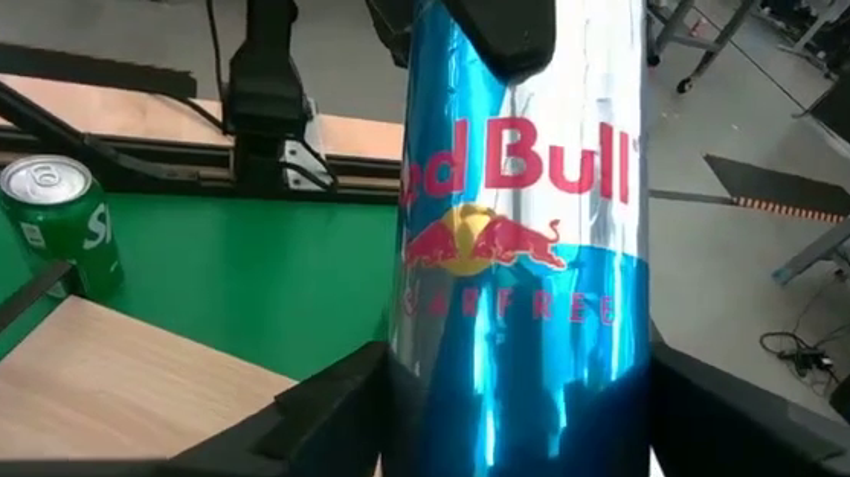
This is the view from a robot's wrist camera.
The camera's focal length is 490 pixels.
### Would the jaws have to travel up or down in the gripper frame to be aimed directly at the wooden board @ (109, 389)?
Down.

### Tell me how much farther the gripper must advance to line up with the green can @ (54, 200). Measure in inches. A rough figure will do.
Approximately 10 inches.

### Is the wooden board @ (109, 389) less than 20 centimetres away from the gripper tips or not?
no

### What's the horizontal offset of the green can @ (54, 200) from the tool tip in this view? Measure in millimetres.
312 millimetres left.

